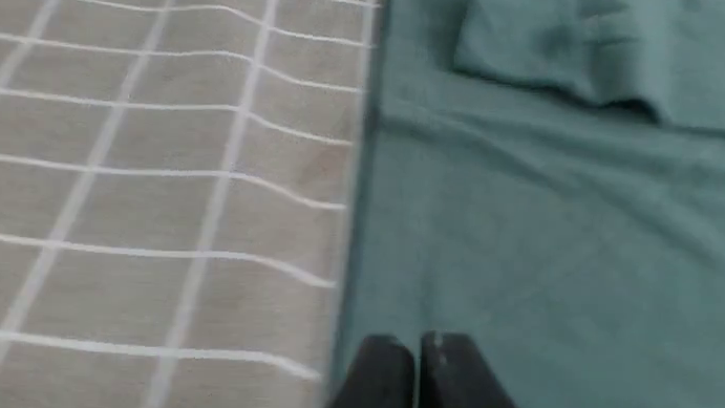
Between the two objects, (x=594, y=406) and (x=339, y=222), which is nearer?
(x=594, y=406)

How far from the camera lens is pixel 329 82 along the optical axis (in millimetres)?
407

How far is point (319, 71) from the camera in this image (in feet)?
1.35

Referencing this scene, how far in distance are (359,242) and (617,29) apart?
196 millimetres

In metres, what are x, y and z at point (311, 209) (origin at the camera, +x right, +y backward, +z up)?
(-0.018, -0.342, -0.002)

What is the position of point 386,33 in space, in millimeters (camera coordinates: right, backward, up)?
(11, -442, 80)

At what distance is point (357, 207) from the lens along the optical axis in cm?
34.7

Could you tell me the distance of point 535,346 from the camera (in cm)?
31.2

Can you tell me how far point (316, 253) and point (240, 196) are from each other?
37 mm

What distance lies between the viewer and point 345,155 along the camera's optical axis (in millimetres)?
370

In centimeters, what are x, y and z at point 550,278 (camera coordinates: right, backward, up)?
(6.7, -33.7, -2.7)

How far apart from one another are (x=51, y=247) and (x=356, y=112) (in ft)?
0.45

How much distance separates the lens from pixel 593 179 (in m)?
0.39

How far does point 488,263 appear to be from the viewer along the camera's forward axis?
0.34 m

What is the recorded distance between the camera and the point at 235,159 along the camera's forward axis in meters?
0.35

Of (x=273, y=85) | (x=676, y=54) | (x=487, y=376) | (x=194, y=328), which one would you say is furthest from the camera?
(x=676, y=54)

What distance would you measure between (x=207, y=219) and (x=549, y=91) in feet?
0.59

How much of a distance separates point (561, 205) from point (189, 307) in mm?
153

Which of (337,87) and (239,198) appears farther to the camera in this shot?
(337,87)

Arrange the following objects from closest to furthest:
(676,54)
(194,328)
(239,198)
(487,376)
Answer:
(487,376) → (194,328) → (239,198) → (676,54)

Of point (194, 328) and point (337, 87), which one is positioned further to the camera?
point (337, 87)

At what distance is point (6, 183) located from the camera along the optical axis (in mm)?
329

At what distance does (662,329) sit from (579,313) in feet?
0.10
